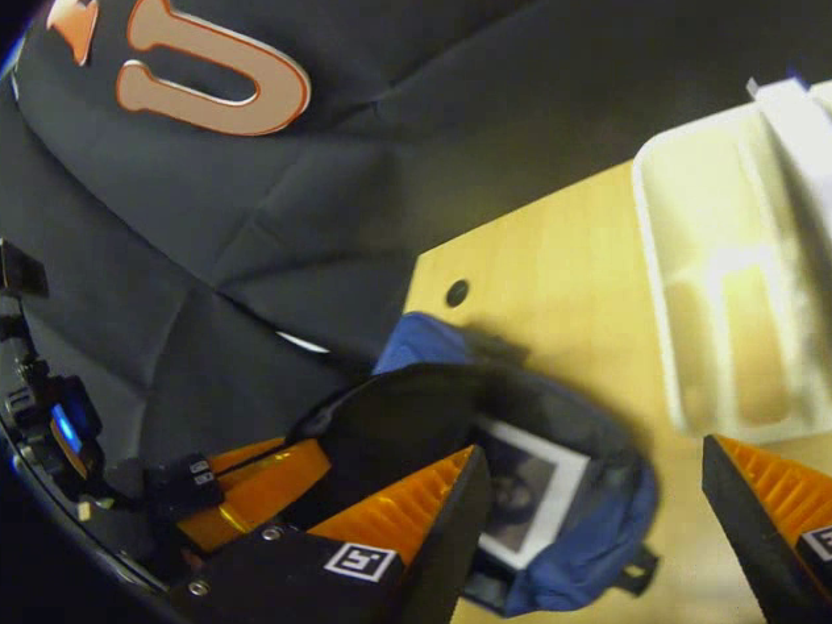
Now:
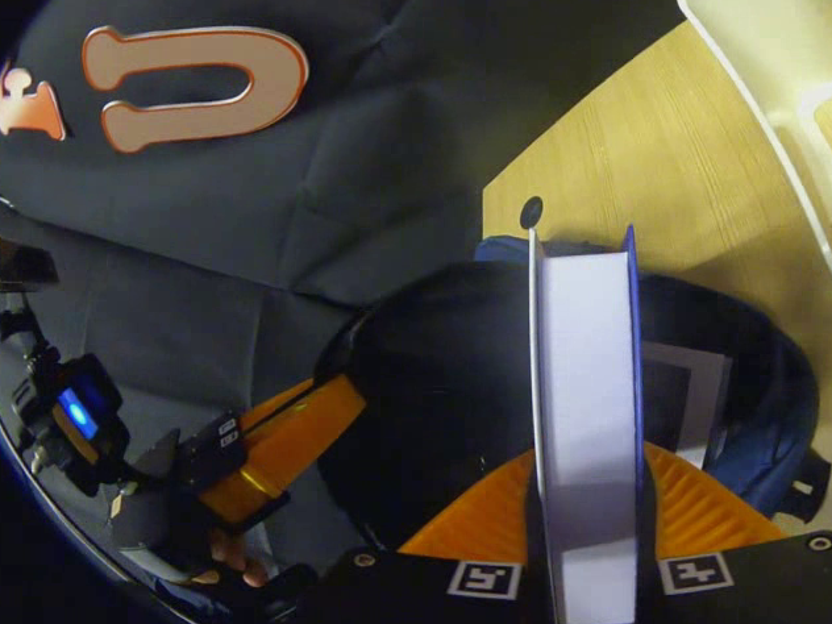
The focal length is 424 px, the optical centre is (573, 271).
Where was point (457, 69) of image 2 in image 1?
[434, 146]
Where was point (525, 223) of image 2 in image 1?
[449, 301]
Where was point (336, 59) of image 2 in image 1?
[333, 104]
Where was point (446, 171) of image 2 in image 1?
[392, 231]
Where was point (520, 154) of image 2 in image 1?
[462, 235]
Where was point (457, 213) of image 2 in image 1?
[388, 271]
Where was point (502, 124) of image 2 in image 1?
[455, 203]
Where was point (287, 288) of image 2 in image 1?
[215, 287]
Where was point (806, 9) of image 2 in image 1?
[746, 186]
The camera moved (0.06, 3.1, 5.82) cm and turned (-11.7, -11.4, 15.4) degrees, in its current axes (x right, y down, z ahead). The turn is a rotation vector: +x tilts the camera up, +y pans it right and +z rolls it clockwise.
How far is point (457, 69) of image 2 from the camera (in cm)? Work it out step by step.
In image 1: (434, 146)
Lens distortion: too large to triangulate
Depth by eye ≈ 46.1 cm
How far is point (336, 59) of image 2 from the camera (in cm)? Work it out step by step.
In image 1: (333, 104)
Lens distortion: too large to triangulate
Depth by eye ≈ 37.6 cm
